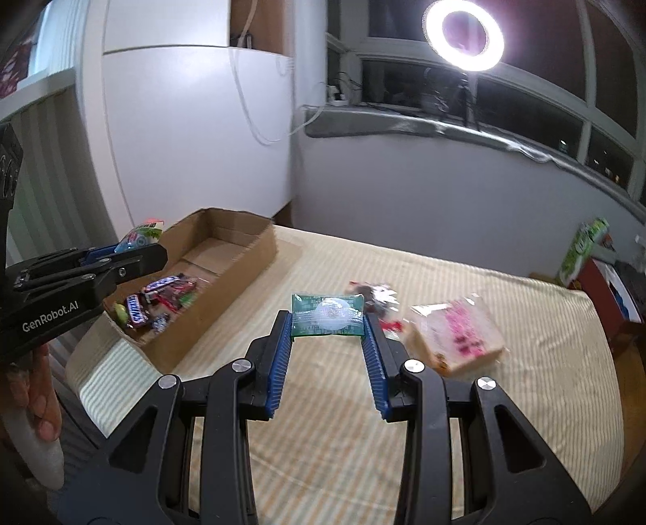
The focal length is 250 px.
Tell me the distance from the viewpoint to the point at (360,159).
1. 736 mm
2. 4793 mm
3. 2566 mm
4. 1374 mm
1
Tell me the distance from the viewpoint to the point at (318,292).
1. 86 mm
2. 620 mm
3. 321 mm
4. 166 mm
3
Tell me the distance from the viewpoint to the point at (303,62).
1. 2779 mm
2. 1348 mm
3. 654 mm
3
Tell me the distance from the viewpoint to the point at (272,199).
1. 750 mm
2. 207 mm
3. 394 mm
1
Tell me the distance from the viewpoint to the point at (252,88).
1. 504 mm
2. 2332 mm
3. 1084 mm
1
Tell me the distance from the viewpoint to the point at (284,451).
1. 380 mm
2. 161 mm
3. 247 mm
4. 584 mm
2
